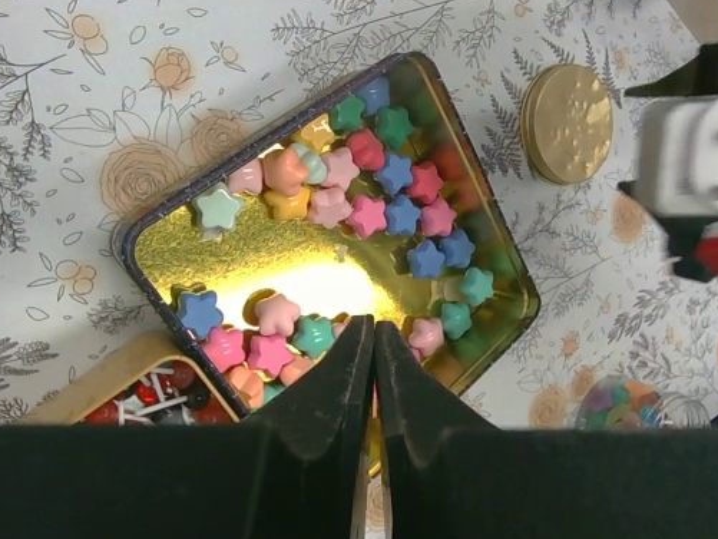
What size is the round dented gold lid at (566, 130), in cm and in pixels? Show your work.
True span ≈ 8.0 cm
Opposite edges: (566, 65), (566, 182)
Span in the image = 182 - 65 = 117 px
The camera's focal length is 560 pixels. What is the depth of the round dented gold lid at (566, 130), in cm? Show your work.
Depth = focal length · true span / span in the image = 560 · 8.0 / 117 = 38.3 cm
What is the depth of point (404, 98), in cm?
31.0
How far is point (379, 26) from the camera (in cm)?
31.9
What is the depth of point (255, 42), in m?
0.283
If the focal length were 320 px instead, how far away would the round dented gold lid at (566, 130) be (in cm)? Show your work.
Depth = focal length · true span / span in the image = 320 · 8.0 / 117 = 21.9 cm
